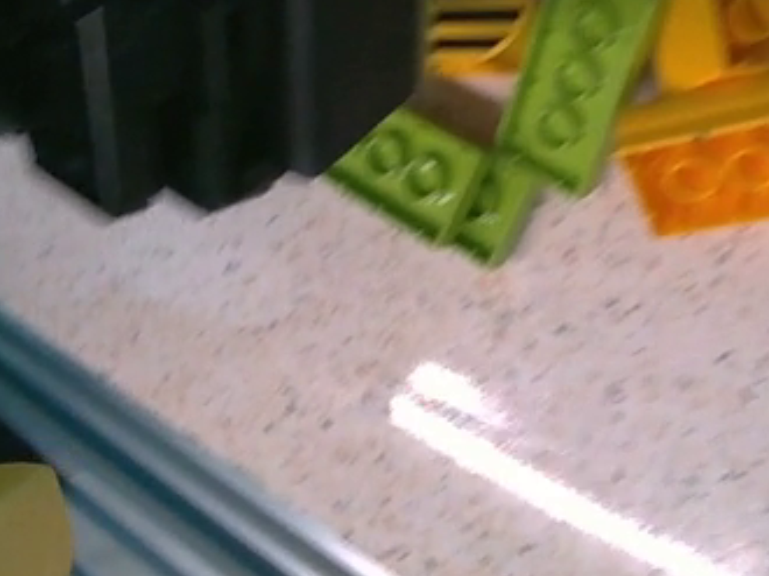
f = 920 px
Q1. What's the depth of the lime-green plastic brick located at (420,173) in this frame in mm? Write numbers in words.
A1. two hundred eighty millimetres

Q2. How far is the fingertip position from the green brick located at (600,15) in mm? Write numbers in words.
A2. one hundred eighty-three millimetres

Q3. In image terms, is the lime-green plastic brick located at (420,173) left of the end effector?
A3. yep

